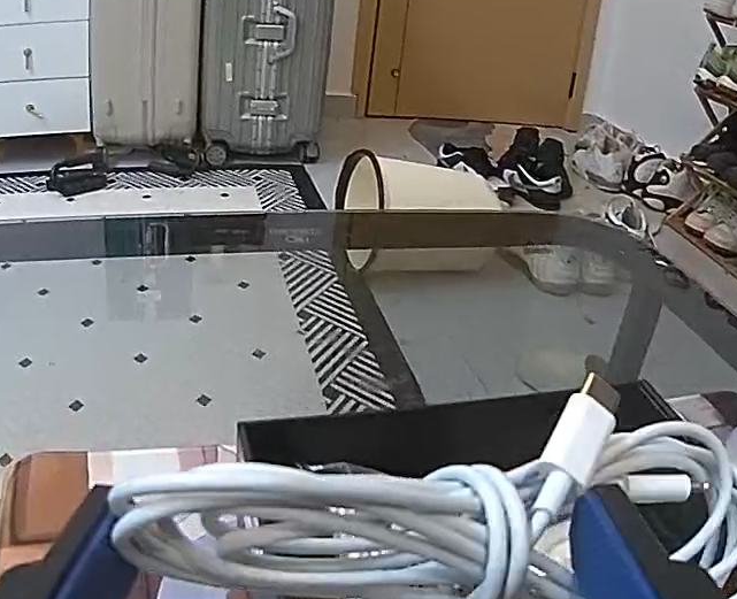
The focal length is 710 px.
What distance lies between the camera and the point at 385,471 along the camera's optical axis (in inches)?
10.33

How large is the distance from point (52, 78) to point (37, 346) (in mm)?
1584

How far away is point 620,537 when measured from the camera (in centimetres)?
9.7

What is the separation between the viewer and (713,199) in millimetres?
1860

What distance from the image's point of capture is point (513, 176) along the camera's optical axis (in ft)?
6.239

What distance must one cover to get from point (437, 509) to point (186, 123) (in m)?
1.894

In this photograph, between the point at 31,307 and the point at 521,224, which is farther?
the point at 521,224

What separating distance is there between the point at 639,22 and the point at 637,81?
0.722ft

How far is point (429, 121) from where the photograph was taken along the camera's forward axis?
254.5 centimetres

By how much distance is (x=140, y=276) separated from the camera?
484 millimetres

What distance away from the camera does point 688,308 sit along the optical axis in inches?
21.11

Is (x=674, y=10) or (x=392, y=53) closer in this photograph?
(x=674, y=10)

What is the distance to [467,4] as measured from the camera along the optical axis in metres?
2.356

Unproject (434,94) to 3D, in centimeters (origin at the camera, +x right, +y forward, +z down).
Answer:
(24.1, 251.0, -75.0)

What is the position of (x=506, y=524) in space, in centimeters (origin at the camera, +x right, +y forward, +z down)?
(2.2, 10.5, 3.5)

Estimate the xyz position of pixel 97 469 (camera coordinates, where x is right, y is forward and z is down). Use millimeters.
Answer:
(-126, 305, 79)

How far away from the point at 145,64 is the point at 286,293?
1482mm

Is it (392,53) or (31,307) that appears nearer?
(31,307)

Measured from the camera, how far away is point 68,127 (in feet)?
5.849

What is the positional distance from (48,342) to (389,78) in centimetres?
221.1

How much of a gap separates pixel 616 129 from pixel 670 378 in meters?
2.261

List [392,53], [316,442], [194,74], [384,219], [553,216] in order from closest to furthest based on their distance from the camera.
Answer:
1. [316,442]
2. [384,219]
3. [553,216]
4. [194,74]
5. [392,53]

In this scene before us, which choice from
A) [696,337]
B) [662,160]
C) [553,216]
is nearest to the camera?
[696,337]
